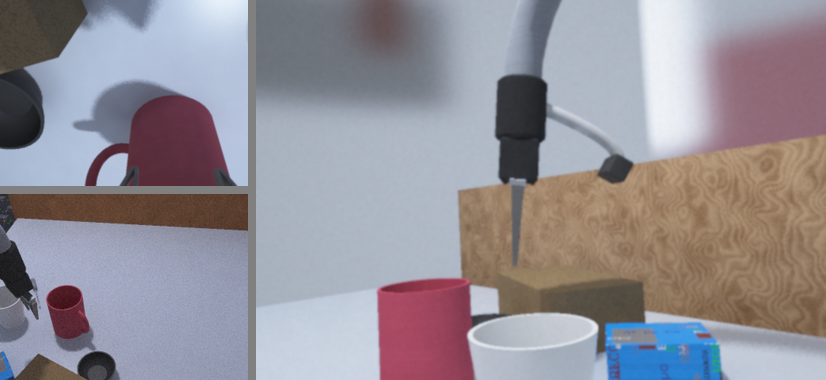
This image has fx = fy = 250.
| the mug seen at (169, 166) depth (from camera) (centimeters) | 18.4 |
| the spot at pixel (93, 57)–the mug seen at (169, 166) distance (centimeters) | 11.5 |
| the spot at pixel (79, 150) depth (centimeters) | 30.9 |
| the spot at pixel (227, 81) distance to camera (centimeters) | 23.5 |
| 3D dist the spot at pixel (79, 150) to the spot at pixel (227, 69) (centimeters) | 19.0 |
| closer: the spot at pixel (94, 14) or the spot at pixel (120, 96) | spot at pixel (94, 14) |
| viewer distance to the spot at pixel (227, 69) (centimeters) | 22.7 |
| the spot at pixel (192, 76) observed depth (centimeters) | 23.5 |
